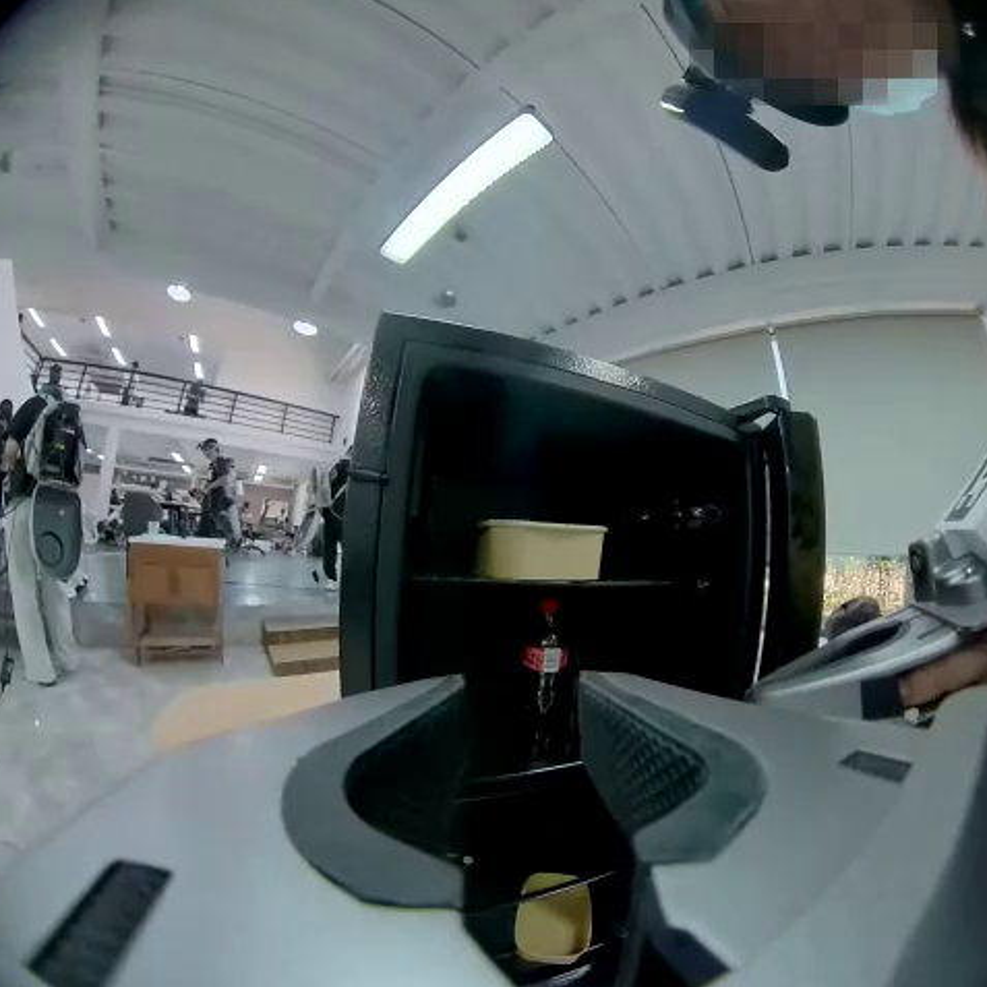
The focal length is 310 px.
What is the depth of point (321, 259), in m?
1.424
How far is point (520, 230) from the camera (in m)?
1.454
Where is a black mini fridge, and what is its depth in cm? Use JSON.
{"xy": [743, 532], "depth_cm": 28.1}
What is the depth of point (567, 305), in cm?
214.3
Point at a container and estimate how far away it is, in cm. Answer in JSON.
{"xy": [514, 547], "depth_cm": 27.2}
